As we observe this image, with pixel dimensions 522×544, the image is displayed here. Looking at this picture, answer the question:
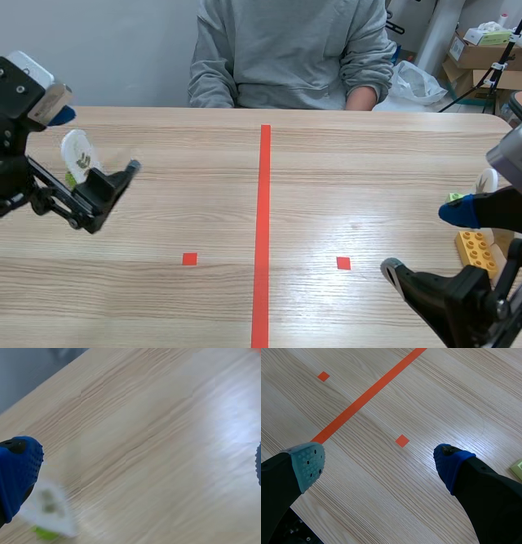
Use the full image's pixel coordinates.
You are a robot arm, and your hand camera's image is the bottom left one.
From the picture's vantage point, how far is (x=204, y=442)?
0.968 feet

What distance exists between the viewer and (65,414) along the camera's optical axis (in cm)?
39.6

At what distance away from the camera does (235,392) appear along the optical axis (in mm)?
307

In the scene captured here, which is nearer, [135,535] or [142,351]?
[135,535]

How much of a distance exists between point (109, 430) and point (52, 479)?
9.6 cm

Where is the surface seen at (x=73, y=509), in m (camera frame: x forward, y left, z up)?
(0.321, 0.066, -0.073)

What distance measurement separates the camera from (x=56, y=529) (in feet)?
0.929

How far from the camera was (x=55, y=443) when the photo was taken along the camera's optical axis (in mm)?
379

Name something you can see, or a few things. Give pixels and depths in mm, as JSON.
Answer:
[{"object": "card", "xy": [49, 509], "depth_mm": 289}]

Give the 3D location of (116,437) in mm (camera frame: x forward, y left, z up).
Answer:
(343, 17, 10)

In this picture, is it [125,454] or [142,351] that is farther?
[142,351]

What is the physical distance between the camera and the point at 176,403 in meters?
0.331

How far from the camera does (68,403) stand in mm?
407

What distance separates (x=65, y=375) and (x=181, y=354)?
0.188 metres

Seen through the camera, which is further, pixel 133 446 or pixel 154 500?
pixel 133 446

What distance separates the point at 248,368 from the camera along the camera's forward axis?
314 millimetres

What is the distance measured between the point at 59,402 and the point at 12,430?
0.089 metres

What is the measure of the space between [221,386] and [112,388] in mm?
148
